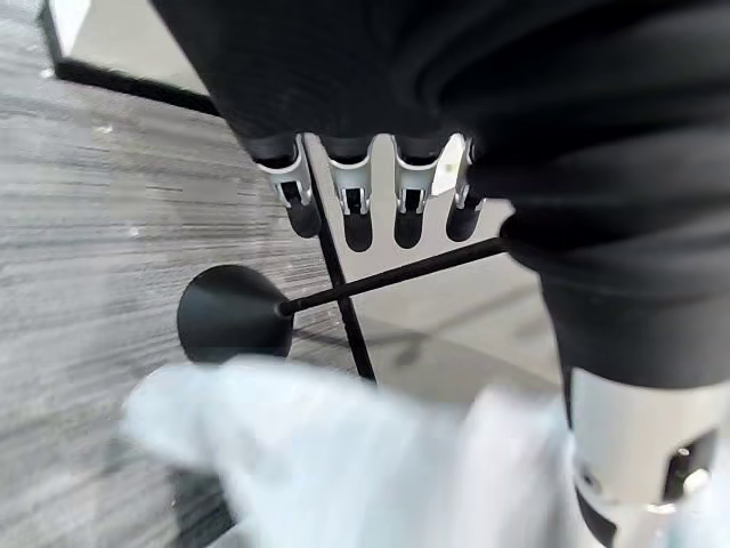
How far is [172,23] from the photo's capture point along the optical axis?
59 mm

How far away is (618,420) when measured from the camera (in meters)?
0.07

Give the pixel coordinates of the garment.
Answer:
[341,456]

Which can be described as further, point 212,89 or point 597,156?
point 212,89

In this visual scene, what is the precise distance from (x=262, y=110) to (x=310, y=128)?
10mm

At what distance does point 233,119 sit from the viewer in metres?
0.08

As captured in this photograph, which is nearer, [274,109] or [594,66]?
[594,66]

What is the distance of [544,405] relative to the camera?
15.3cm

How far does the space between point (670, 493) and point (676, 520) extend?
0.05 meters

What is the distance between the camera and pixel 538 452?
138 mm

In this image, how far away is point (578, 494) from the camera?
9.5 cm

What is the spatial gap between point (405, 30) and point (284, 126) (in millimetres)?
37

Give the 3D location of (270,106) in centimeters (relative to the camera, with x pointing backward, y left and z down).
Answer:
(-7.4, 2.1, -3.9)

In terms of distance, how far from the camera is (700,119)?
44 millimetres

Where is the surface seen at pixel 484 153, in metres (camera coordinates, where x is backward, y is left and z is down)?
(-0.064, -0.020, -0.025)

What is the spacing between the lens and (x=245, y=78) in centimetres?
6.8
